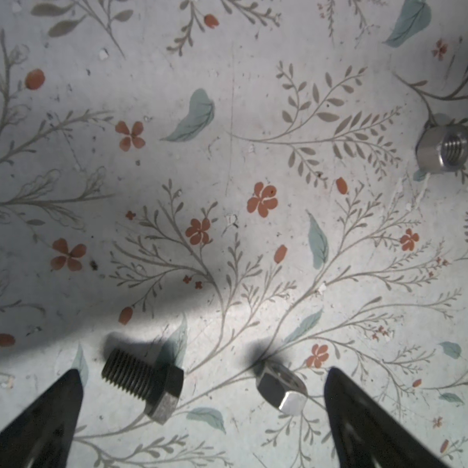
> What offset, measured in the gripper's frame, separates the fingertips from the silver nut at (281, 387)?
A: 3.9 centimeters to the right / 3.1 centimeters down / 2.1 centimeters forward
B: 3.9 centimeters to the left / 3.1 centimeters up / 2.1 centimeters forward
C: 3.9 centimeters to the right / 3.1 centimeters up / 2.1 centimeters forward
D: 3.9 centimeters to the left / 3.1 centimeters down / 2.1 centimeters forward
A: 3.9 centimeters to the right / 3.1 centimeters down / 2.1 centimeters forward
